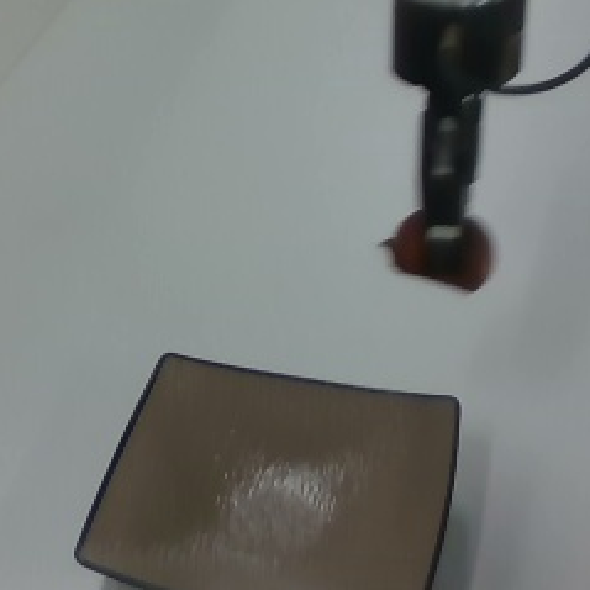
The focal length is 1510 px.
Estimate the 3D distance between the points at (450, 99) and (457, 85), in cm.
1.0
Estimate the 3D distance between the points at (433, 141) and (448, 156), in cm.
1.7
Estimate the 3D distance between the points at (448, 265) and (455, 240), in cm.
1.8
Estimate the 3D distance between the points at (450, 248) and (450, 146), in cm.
8.4
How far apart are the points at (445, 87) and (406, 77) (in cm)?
2.5
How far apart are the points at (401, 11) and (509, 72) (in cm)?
7.1
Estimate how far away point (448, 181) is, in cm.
85.2
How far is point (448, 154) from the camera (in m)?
0.854
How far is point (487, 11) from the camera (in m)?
0.852
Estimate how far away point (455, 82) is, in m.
0.849
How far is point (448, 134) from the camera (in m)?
0.861
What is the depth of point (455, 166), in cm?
84.8
